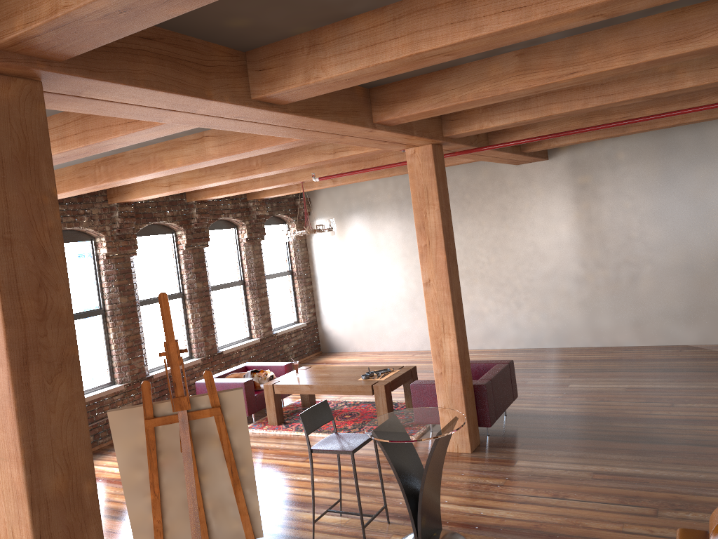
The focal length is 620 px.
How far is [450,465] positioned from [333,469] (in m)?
1.17

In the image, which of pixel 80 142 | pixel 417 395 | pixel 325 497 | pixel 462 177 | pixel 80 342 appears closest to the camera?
pixel 80 142

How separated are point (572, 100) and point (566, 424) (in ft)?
11.2

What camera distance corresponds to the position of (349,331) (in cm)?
1220

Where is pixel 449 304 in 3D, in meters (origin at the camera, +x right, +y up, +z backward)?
(0.89, -0.63, -6.13)

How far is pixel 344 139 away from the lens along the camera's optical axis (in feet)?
16.7

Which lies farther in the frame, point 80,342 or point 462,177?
point 462,177

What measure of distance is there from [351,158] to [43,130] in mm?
4473

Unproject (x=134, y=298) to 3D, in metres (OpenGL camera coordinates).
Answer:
(-3.14, -0.81, -8.67)

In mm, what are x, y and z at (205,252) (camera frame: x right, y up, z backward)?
(-2492, -187, -10102)

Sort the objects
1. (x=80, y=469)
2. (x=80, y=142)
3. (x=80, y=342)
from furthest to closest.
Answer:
(x=80, y=342) > (x=80, y=142) > (x=80, y=469)

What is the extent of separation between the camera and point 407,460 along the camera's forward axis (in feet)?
14.7

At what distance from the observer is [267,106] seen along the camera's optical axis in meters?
3.61

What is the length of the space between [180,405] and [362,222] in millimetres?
8761

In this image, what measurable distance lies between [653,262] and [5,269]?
30.3 feet

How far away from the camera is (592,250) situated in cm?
988

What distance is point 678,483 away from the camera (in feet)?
16.2

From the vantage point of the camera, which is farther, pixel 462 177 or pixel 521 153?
pixel 462 177

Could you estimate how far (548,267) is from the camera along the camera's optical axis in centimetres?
1024

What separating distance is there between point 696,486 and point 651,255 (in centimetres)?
523

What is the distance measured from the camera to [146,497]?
337 centimetres

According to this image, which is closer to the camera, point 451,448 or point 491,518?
point 491,518

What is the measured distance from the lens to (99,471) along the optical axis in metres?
7.03
